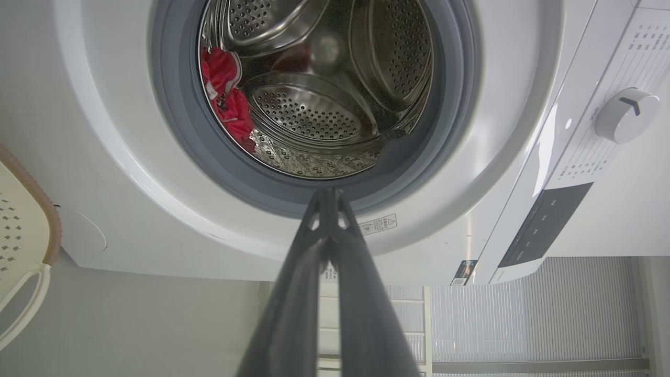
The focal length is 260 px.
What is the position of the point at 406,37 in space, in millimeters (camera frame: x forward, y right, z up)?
(559, 160, 315)

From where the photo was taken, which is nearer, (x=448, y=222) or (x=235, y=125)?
(x=448, y=222)

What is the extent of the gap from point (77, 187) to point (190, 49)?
24.7cm

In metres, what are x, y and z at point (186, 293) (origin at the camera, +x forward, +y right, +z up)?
(0.851, -0.490, -0.375)

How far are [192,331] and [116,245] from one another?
647 mm

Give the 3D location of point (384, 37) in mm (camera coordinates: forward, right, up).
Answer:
(569, 115, 320)

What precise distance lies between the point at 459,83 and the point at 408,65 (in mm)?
364

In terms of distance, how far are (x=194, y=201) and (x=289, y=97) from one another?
1.299 feet

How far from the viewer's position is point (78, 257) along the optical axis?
438mm

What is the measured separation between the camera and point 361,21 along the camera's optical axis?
56.0 cm

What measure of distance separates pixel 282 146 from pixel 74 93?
45.0 centimetres

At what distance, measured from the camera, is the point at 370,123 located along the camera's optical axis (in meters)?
0.694

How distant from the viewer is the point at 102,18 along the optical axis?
0.801 ft

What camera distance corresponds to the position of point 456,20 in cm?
23.8

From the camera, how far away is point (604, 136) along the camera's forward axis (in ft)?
0.922

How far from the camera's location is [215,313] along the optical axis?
3.444ft

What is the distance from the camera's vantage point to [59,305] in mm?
450

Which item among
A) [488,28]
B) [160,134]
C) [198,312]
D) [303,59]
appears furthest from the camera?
[198,312]

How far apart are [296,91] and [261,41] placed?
0.446 ft

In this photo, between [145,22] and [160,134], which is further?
[160,134]

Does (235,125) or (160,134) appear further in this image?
(235,125)

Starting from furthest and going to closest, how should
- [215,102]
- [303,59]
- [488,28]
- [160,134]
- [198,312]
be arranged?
1. [198,312]
2. [303,59]
3. [215,102]
4. [160,134]
5. [488,28]

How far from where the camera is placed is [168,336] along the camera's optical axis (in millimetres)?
758
